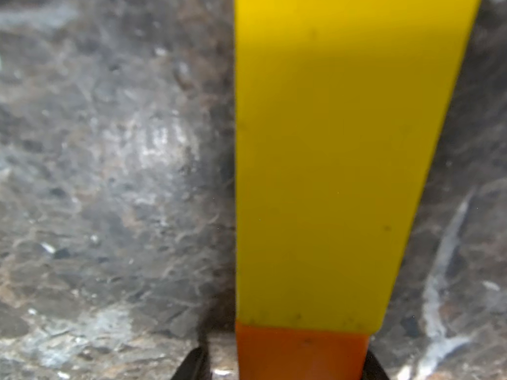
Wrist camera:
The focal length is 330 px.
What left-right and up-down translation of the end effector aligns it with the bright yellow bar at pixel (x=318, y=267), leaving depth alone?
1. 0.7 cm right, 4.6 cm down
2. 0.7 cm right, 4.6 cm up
2
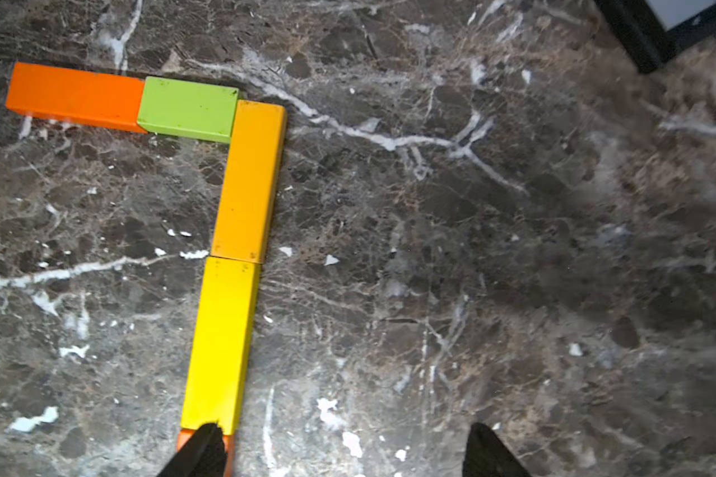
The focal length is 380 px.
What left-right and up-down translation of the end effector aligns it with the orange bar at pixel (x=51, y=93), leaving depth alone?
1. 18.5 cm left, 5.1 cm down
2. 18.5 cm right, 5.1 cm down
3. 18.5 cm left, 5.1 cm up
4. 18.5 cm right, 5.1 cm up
3
